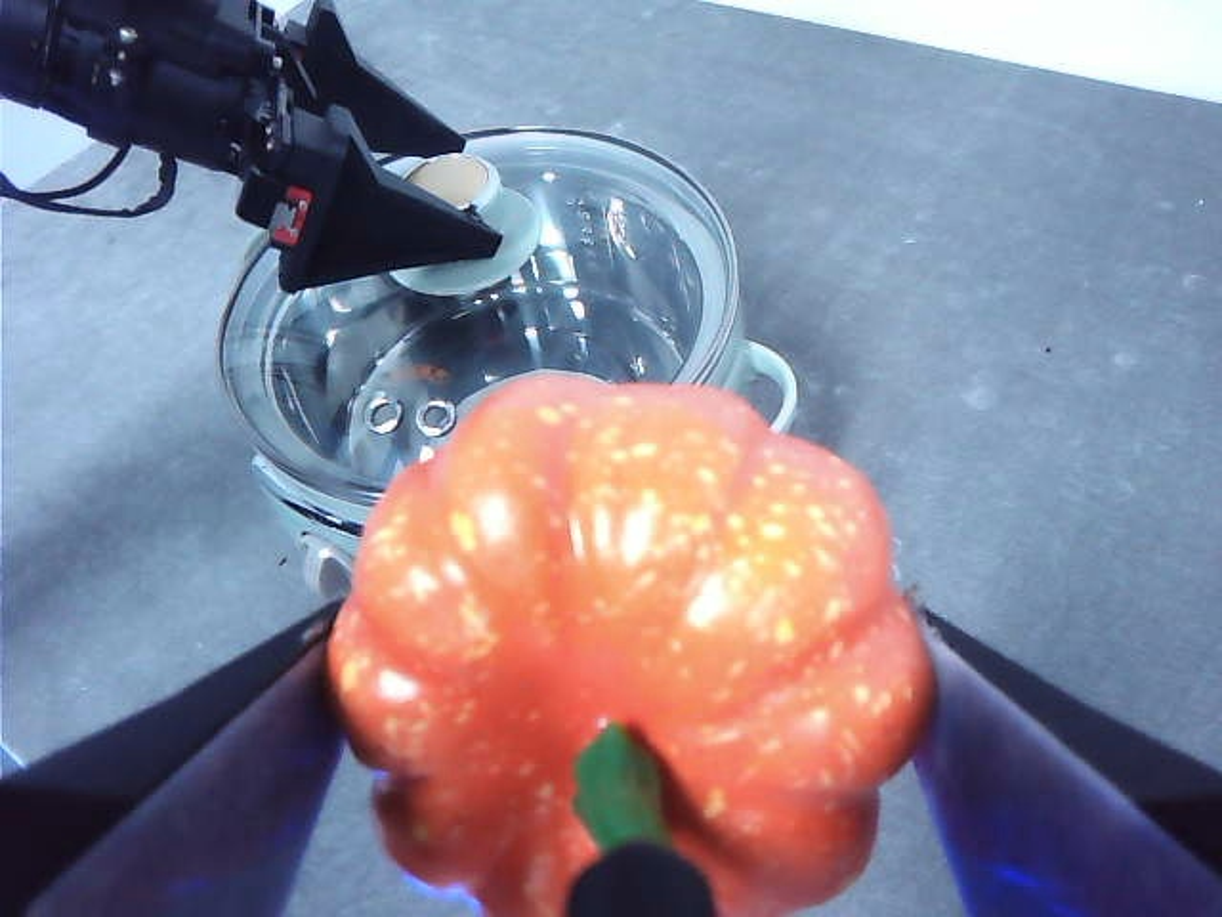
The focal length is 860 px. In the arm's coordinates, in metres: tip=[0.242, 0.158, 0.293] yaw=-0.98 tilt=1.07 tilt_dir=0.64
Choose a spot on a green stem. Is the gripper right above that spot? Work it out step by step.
Green stem: at (615, 788)
Where the gripper would land: (625, 622)
Error right in the picture ≈ 0.001 m
Error up in the picture ≈ -0.036 m
Picture right, in the arm's axes = (cos(yaw), sin(yaw)) = (cos(-0.98), sin(-0.98)) = (0.557, -0.830)
Picture up, in the arm's axes = (-sin(yaw), cos(yaw)) = (0.830, 0.557)
Move = error right × picture right + error up × picture up = 0.001 × (0.557, -0.830) + (-0.036) × (0.830, 0.557) = (-0.029, -0.021) m
Goal = tip + move = (0.242, 0.158) + (-0.029, -0.021) = (0.213, 0.137) m
Distance to move = √((-0.029)² + (-0.021)²) = 0.036 m
Lined up (within 0.02 m)? 0.036 ≥ 0.02, so no
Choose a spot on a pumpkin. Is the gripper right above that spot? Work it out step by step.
Pumpkin: at (631, 652)
Where the gripper would land: (625, 622)
Error right in the picture ≈ 0.003 m
Error up in the picture ≈ -0.020 m
Picture right, in the arm's axes = (cos(yaw), sin(yaw)) = (cos(-0.98), sin(-0.98)) = (0.557, -0.830)
Picture up, in the arm's axes = (-sin(yaw), cos(yaw)) = (0.830, 0.557)
Move = error right × picture right + error up × picture up = 0.003 × (0.557, -0.830) + (-0.020) × (0.830, 0.557) = (-0.015, -0.014) m
Goal = tip + move = (0.242, 0.158) + (-0.015, -0.014) = (0.227, 0.144) m
Distance to move = √((-0.015)² + (-0.014)²) = 0.021 m
Lined up (within 0.02 m)? 0.021 ≥ 0.02, so no
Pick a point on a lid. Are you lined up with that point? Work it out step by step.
Lid: at (575, 289)
Where the gripper would land: (625, 622)
Error right in the picture ≈ -0.045 m
Error up in the picture ≈ 0.328 m
Picture right, in the arm's axes = (cos(yaw), sin(yaw)) = (cos(-0.98), sin(-0.98)) = (0.557, -0.830)
Picture up, in the arm's axes = (-sin(yaw), cos(yaw)) = (0.830, 0.557)
Move = error right × picture right + error up × picture up = -0.045 × (0.557, -0.830) + 0.328 × (0.830, 0.557) = (0.247, 0.220) m
Goal = tip + move = (0.242, 0.158) + (0.247, 0.220) = (0.489, 0.378) m
Distance to move = √(0.247² + 0.220²) = 0.331 m
Lined up (within 0.02 m)? 0.331 ≥ 0.02, so no
